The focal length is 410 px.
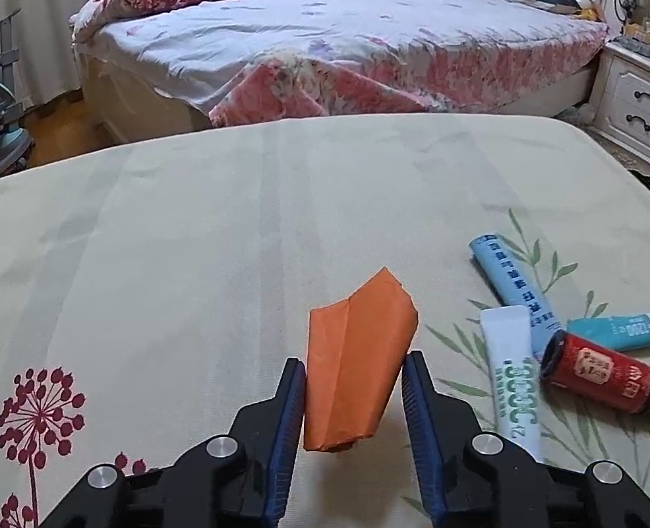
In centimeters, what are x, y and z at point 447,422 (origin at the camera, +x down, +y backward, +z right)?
(3.6, -8.4, 2.8)

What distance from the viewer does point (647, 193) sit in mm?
258

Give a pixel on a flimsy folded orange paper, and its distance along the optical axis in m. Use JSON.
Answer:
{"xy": [358, 370], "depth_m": 0.113}

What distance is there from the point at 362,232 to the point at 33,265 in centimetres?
21.1

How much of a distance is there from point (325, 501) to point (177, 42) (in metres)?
0.808

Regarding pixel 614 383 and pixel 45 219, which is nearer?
pixel 614 383

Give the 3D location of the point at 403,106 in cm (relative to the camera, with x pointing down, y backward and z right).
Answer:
(-24.5, -58.6, 11.8)

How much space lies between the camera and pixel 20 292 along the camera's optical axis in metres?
0.197

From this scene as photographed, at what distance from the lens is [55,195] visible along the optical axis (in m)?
0.267

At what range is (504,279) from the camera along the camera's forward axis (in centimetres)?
18.6

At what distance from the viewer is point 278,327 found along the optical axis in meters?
0.181

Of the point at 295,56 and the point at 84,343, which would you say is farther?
the point at 295,56

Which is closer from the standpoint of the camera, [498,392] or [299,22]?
[498,392]

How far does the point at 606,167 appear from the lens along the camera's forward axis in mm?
283

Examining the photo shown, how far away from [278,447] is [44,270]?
0.213 meters

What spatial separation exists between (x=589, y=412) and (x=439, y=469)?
0.118 meters

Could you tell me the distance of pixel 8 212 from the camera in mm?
258

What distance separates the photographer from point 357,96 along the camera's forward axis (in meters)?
0.524
